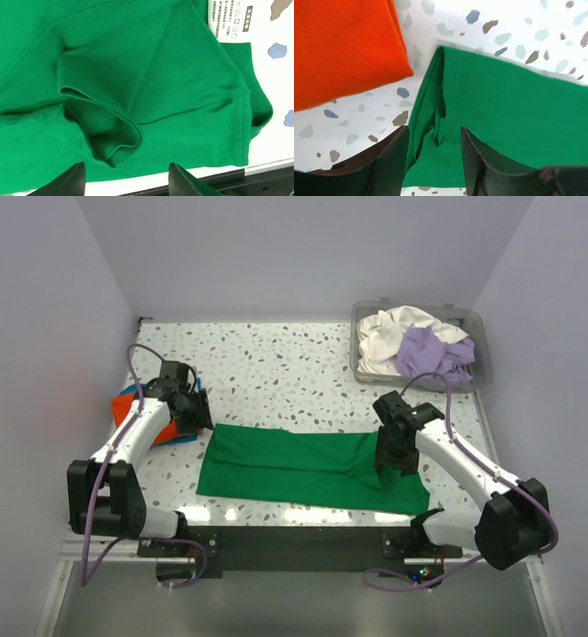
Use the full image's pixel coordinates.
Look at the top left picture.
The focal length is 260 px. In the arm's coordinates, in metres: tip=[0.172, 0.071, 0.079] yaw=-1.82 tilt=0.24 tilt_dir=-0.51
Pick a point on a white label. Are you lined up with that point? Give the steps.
White label: pixel (231, 16)
Spot straight below the gripper: (122, 112)
Offset right in the image ≈ 0.074 m
Offset up in the image ≈ 0.065 m
Image right, in the arm's axes = (cos(yaw), sin(yaw)) = (cos(-1.82), sin(-1.82)) = (-0.247, -0.969)
Image up, in the arm's axes = (-sin(yaw), cos(yaw)) = (0.969, -0.247)
Move = offset right × image right + offset up × image up = 0.074 × (-0.247, -0.969) + 0.065 × (0.969, -0.247) = (0.045, -0.088) m
Goal = tip + move = (0.172, 0.071) + (0.045, -0.088) = (0.217, -0.017) m
Distance to move = √(0.045² + (-0.088)²) = 0.099 m
Lined up (within 0.02 m)? 0.099 ≥ 0.02, so no
